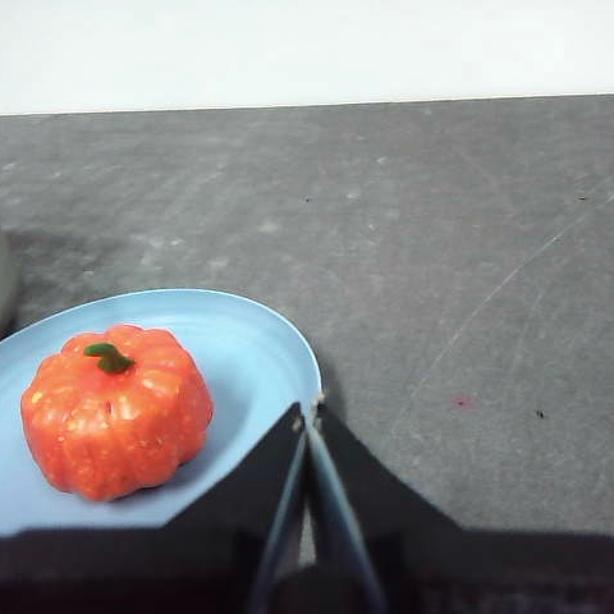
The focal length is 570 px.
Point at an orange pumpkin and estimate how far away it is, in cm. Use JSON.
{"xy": [117, 408], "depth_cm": 23.2}
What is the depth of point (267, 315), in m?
0.329
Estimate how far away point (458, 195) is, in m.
0.485
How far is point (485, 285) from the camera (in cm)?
37.3
